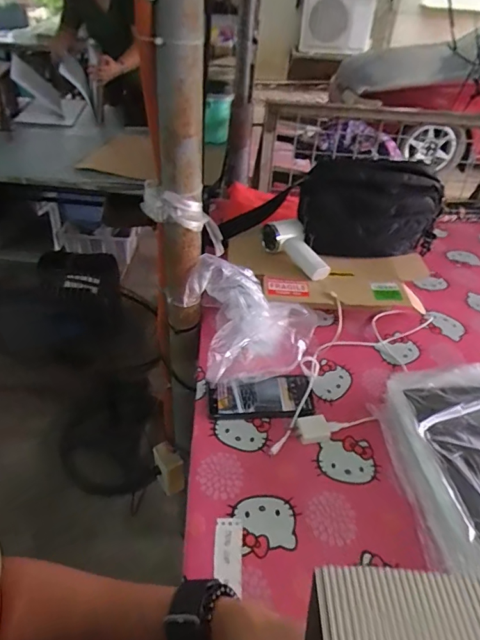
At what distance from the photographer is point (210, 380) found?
68.1 centimetres

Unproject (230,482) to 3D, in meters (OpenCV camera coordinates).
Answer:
(-0.013, 0.216, 0.582)

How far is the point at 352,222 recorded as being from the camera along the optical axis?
2.700ft

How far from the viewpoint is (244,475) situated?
591 millimetres

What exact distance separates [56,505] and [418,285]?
1.344 meters

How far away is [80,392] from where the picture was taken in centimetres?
166.3

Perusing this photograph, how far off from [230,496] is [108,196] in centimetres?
131.0

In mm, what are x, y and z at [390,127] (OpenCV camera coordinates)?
(409, -521, 1191)

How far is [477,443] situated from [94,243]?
75.74 inches

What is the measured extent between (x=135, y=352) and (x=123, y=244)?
1.028 meters

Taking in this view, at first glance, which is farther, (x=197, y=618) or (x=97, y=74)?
(x=97, y=74)

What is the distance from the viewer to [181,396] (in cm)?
91.1

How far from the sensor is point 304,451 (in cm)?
61.8

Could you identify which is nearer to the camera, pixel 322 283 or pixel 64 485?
pixel 322 283

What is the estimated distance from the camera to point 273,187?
4.157 feet

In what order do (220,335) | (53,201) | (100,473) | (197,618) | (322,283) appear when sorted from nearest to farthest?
(197,618)
(220,335)
(322,283)
(100,473)
(53,201)

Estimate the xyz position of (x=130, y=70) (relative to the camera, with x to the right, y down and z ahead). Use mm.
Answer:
(-455, -1033, 1820)

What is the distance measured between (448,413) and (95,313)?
2.759 ft

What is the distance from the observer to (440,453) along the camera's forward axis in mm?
546

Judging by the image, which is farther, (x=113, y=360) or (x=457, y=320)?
(x=113, y=360)

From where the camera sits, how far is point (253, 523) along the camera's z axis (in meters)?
0.543

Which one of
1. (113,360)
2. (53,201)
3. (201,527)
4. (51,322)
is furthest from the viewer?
(53,201)

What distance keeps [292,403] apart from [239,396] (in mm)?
81
